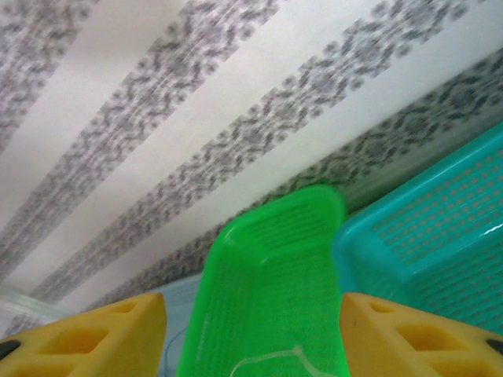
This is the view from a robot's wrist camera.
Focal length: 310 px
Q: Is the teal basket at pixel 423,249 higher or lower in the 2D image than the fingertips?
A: Higher
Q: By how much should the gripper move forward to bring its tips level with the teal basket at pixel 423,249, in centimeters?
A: Roughly 22.3 centimeters
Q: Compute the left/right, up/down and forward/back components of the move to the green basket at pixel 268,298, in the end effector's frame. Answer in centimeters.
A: Right: 2.9 centimeters, down: 31.2 centimeters, forward: 31.7 centimeters
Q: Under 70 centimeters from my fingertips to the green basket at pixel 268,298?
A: Yes
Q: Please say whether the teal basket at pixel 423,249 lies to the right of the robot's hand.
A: Yes
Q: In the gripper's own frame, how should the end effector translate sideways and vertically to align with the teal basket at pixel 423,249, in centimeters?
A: Right: 20.0 centimeters, down: 14.3 centimeters
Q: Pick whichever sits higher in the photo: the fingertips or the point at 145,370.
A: The fingertips
